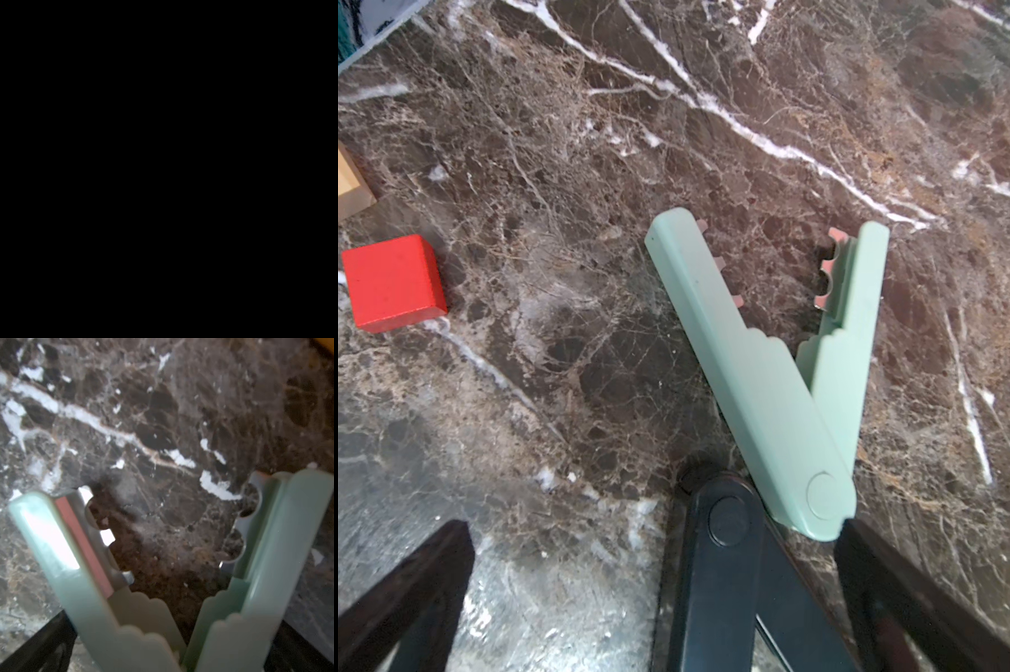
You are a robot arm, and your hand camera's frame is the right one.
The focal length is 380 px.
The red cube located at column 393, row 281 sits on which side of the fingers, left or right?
left

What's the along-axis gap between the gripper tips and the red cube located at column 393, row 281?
7.8 centimeters

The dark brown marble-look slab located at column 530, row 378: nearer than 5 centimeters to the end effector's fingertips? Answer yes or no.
no

